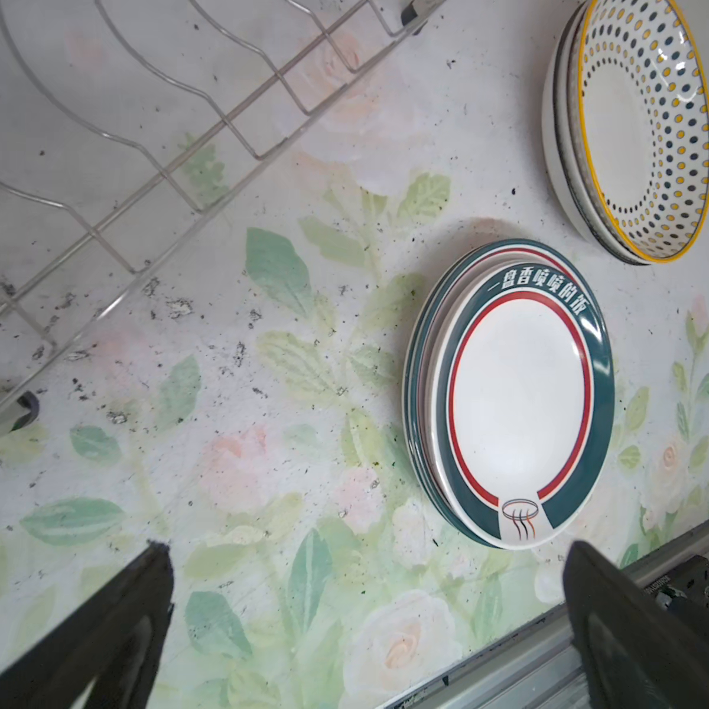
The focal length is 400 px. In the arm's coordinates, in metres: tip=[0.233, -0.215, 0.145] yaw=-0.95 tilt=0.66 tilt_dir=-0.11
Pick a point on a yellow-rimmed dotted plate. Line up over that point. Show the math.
Yellow-rimmed dotted plate: pixel (635, 90)
Spot straight below the gripper: (257, 444)
Offset right in the image ≈ 0.322 m
Offset up in the image ≈ 0.258 m
Image right, in the arm's axes = (cos(yaw), sin(yaw)) = (cos(-0.95), sin(-0.95)) = (0.582, -0.813)
Image up, in the arm's axes = (-sin(yaw), cos(yaw)) = (0.813, 0.582)
Move = offset right × image right + offset up × image up = 0.322 × (0.582, -0.813) + 0.258 × (0.813, 0.582) = (0.397, -0.112) m
Target = tip + move = (0.233, -0.215) + (0.397, -0.112) = (0.630, -0.327) m
Distance to move = √(0.397² + (-0.112)²) = 0.412 m
Lined up before moving (within 0.02 m)? 0.412 ≥ 0.02, so no
